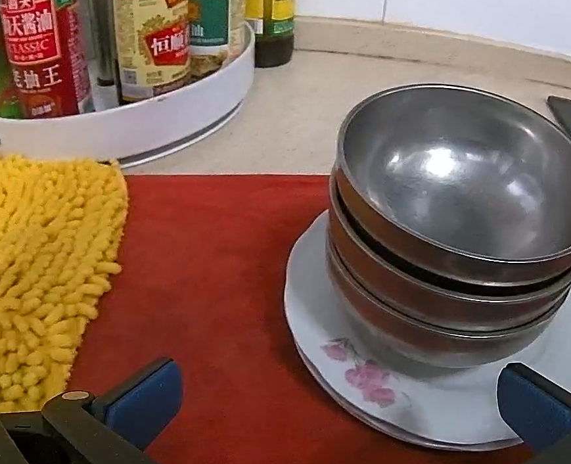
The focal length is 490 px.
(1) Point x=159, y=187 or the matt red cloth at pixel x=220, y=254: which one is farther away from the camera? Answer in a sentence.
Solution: Of point x=159, y=187 and the matt red cloth at pixel x=220, y=254, the more distant from the viewpoint is point x=159, y=187.
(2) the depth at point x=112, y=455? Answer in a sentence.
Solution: Along the camera's viewing axis, point x=112, y=455 is 0.074 m out.
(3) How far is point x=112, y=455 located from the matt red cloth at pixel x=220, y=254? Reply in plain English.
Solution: Straight-line distance, point x=112, y=455 to the matt red cloth at pixel x=220, y=254: 0.211 m.
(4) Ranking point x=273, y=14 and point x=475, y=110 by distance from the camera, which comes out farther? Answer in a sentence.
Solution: Looking at point x=273, y=14 and point x=475, y=110, the one further back is point x=273, y=14.
